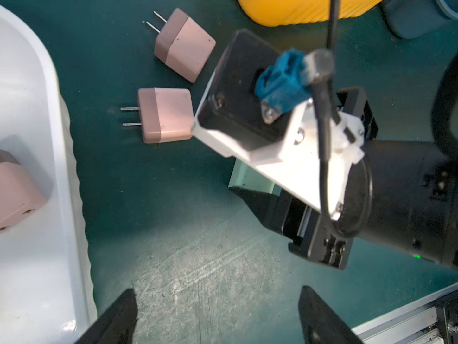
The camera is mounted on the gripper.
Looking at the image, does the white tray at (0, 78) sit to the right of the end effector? no
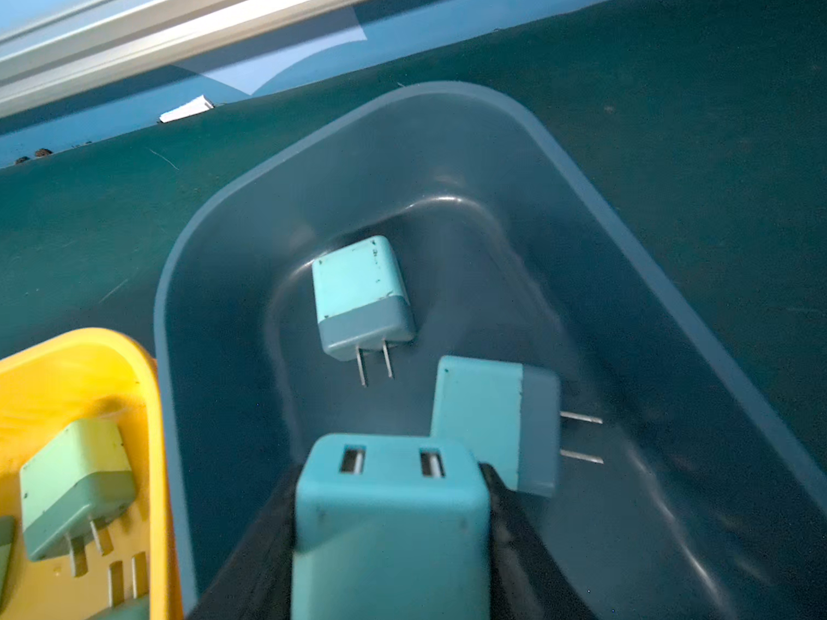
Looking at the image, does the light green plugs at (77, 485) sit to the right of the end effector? no
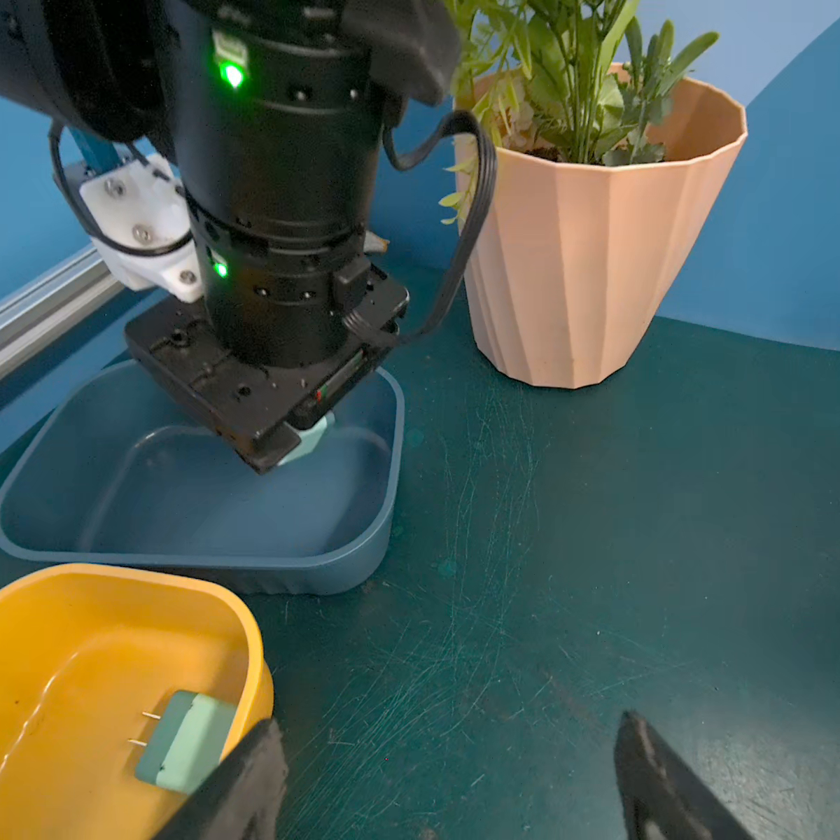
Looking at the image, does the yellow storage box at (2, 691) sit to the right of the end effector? no
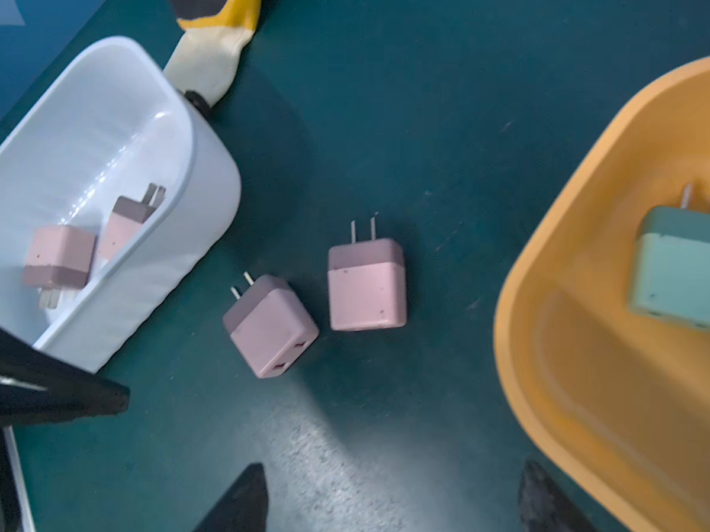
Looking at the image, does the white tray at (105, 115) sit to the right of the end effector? no
